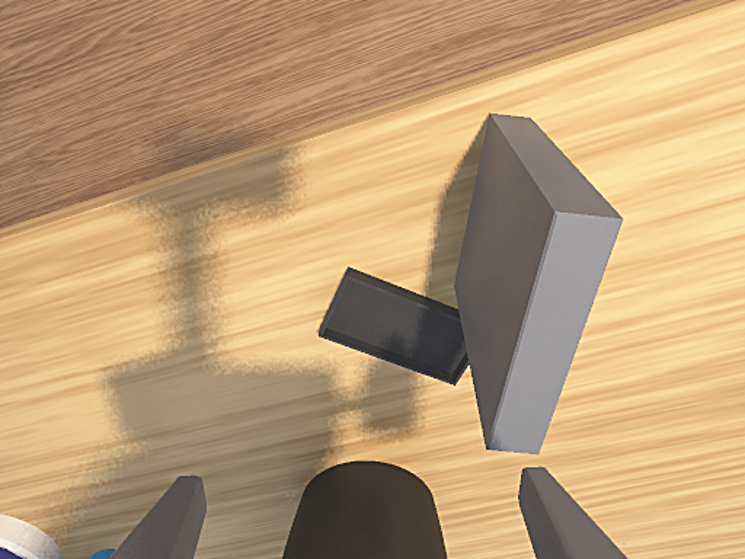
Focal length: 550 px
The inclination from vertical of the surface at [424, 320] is 90°.
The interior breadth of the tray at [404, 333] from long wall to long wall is 4.0 centimetres.
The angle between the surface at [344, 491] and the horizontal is 83°.
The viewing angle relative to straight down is 30°.
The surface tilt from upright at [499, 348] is 0°.
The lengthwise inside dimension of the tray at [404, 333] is 8.3 centimetres.
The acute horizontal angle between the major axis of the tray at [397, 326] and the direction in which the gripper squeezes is 23°.
